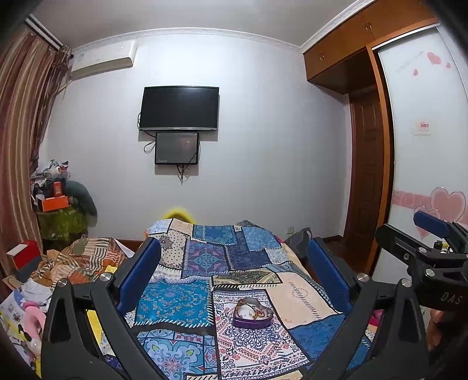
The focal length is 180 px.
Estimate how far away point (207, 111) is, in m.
1.511
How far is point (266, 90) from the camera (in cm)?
167.0
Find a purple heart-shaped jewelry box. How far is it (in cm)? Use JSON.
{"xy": [253, 313], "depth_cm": 36.7}
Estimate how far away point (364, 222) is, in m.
1.687
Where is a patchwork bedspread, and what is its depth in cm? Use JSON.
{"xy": [211, 260], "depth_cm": 76.1}
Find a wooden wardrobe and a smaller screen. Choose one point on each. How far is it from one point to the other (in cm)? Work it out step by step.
Wooden wardrobe: at (366, 175), depth ~ 169.0 cm
Smaller screen: at (177, 148), depth ~ 149.6 cm
Difference in the image plane ~ 204.4 cm
Depth difference = 169.0 - 149.6 = 19.4 cm
Total distance = sqrt(difference in the image plane**2 + depth difference**2) = sqrt(204.4**2 + 19.4**2) = 205.3 cm
